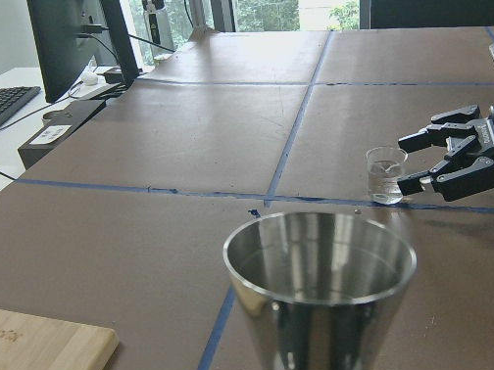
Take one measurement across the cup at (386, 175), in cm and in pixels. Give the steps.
Real span ≈ 4.2 cm
Endpoints: (368, 175), (403, 175)
Span in pixels = 403 - 368 = 35 px
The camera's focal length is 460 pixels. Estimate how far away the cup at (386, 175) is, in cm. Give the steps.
Distance from the camera = focal length × real span / span in pixels = 460 × 4.2 / 35 = 55.2 cm
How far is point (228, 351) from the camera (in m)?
0.404
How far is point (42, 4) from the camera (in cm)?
79.9
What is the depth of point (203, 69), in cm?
107.6
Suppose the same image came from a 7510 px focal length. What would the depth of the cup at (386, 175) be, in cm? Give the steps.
Distance from the camera = focal length × real span / span in pixels = 7510 × 4.2 / 35 = 901.2 cm
